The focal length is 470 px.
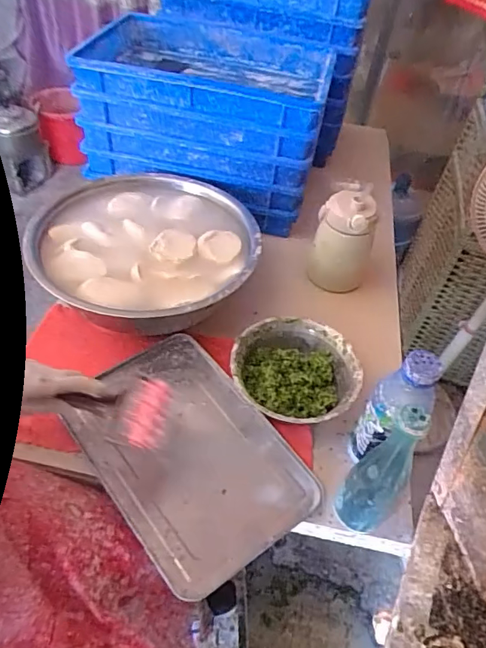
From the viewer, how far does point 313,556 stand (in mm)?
824

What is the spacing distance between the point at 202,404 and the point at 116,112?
592 millimetres

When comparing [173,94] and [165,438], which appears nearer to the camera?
[165,438]

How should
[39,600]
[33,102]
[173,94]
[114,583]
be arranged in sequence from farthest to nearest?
[33,102] > [173,94] > [114,583] > [39,600]

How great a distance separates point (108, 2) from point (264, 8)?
1.825 meters

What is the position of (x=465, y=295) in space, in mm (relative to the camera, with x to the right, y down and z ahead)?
(672, -86, 1402)

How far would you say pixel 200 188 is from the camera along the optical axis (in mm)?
923

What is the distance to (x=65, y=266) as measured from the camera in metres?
0.749

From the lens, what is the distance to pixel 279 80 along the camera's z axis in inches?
40.72

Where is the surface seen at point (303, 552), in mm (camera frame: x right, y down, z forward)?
(108, 406, 827)

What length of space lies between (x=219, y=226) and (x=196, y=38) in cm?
49.6

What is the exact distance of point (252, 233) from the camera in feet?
2.702

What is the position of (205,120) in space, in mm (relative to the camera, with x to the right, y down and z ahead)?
(-70, -379, 864)

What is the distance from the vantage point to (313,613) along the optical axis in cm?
77.4

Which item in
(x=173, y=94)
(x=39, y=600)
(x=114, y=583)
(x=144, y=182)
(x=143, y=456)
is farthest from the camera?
(x=144, y=182)

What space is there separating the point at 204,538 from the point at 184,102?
729 millimetres

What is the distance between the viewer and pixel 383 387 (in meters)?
0.561

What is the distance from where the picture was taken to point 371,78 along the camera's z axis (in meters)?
1.966

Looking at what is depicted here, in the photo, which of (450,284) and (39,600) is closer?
(39,600)

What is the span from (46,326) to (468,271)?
115.9 centimetres

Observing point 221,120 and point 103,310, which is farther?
point 221,120

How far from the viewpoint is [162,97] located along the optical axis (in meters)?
0.854

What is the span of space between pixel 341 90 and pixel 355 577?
1012mm
